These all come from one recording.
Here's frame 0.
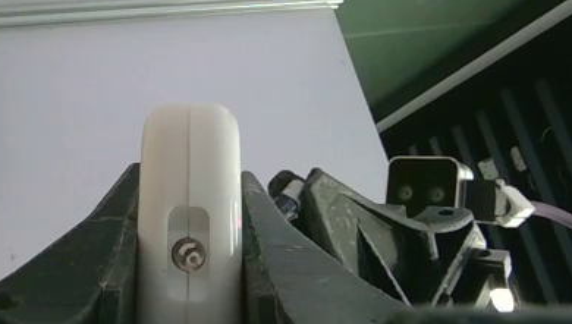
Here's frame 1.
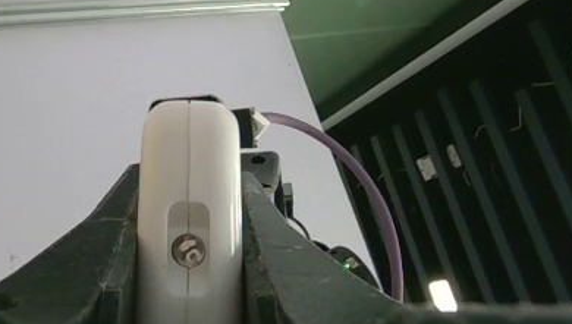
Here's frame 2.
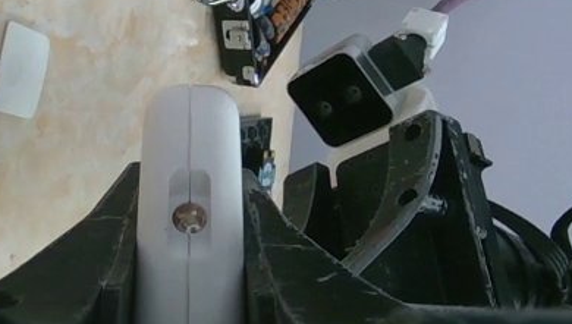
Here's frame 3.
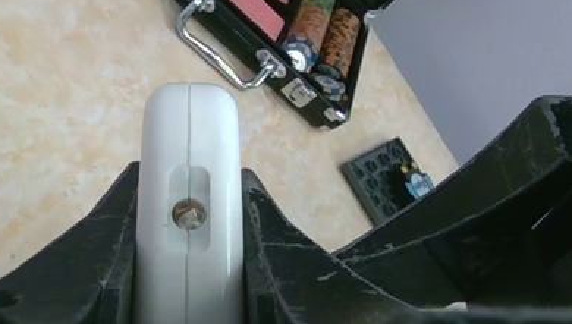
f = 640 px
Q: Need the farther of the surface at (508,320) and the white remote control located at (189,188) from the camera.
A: Looks like the white remote control located at (189,188).
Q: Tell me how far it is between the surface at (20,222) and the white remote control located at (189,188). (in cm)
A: 33.5 centimeters
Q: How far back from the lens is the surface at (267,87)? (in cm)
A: Roughly 65.4 centimeters from the viewpoint.
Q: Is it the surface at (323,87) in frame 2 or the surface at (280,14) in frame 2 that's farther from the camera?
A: I'd go with the surface at (280,14) in frame 2.
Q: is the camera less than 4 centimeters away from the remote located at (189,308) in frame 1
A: No.
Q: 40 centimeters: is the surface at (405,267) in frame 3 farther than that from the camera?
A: No.
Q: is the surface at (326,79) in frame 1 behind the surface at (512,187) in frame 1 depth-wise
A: Yes.
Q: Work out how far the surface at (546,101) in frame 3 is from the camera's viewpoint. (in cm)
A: The surface at (546,101) in frame 3 sits about 17.7 centimeters away.
